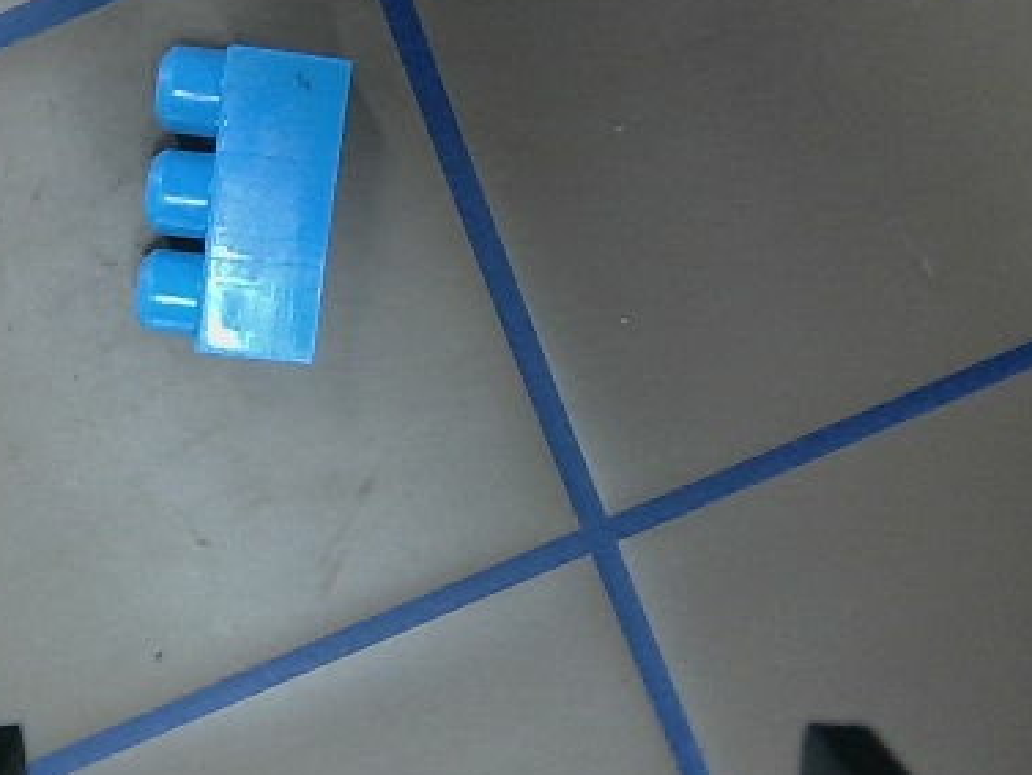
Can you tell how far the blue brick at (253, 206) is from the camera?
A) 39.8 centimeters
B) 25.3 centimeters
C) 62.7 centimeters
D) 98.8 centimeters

A

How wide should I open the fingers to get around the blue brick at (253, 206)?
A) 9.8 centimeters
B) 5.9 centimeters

B

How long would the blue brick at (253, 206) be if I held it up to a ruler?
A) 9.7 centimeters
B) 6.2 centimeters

A

